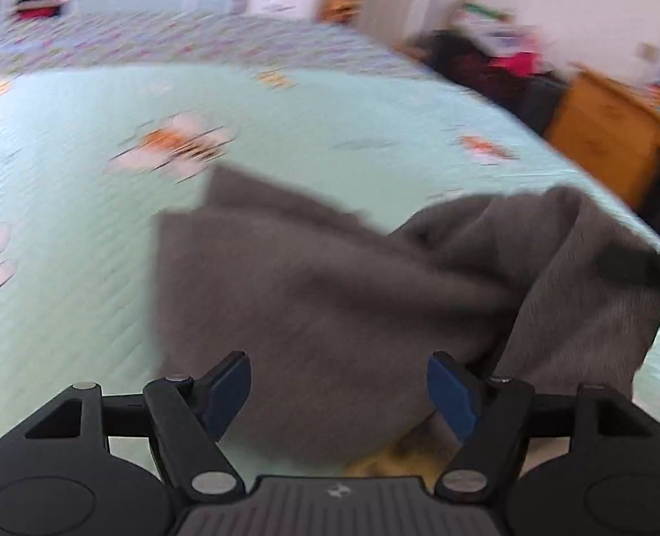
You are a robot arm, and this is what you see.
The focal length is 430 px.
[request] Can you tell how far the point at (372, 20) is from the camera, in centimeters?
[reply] 276.3 cm
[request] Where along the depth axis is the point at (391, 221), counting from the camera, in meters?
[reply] 0.443 m
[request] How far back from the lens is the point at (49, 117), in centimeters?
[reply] 47.0 cm
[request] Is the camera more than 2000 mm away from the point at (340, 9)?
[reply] yep
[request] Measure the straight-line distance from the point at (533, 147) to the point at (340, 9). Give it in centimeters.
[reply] 407.4 cm
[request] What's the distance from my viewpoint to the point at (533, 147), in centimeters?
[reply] 80.2 cm
